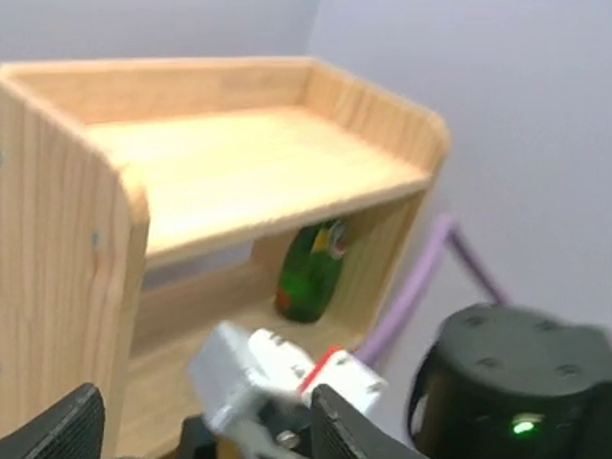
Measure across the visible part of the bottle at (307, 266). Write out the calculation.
Real size ≈ 6.4 cm
Opposite edges: (285, 261), (339, 274)
Size in pixels = sqrt((339 - 285)^2 + (274 - 261)^2) = 56 px
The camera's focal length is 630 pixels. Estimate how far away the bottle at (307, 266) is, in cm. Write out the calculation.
Distance = focal length * real size / size in pixels = 630 * 6.4 / 56 = 72.0 cm
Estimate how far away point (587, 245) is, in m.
0.676
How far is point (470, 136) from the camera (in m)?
0.725
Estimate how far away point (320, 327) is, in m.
0.756
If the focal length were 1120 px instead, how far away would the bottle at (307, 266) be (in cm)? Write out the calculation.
Distance = focal length * real size / size in pixels = 1120 * 6.4 / 56 = 128.0 cm
